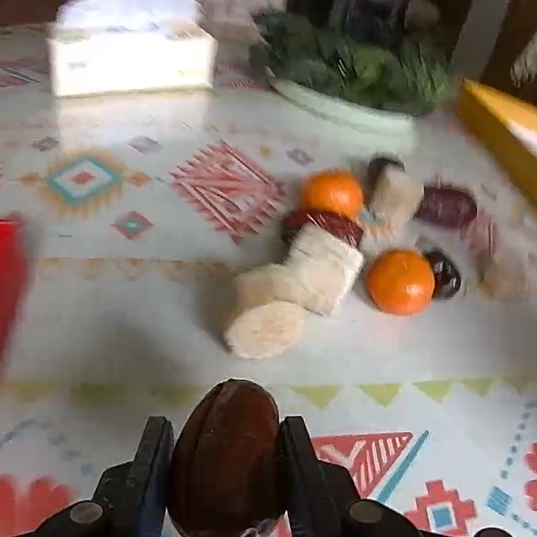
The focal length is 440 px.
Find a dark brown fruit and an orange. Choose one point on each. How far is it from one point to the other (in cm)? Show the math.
Dark brown fruit: at (226, 482), depth ~ 9.6 cm
Orange: at (398, 281), depth ~ 19.7 cm
Gap across the image ~ 9.9 cm
Depth gap = 19.7 - 9.6 = 10.1 cm
Straight-line distance = sqrt(gap across the image**2 + depth gap**2) = sqrt(9.9**2 + 10.1**2) = 14.1 cm
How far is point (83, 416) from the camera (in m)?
0.159
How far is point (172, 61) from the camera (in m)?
0.323
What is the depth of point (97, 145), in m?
0.278
